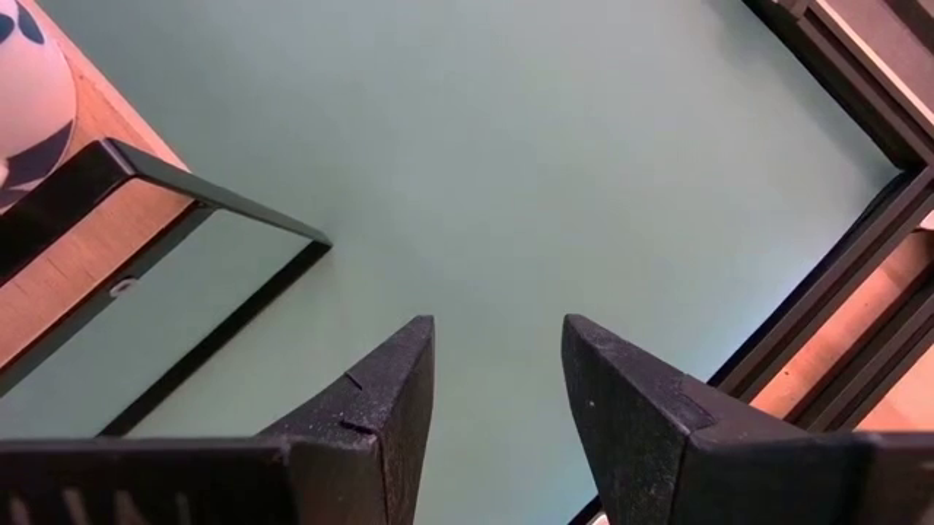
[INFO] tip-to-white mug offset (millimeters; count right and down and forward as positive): -116, -57, 28
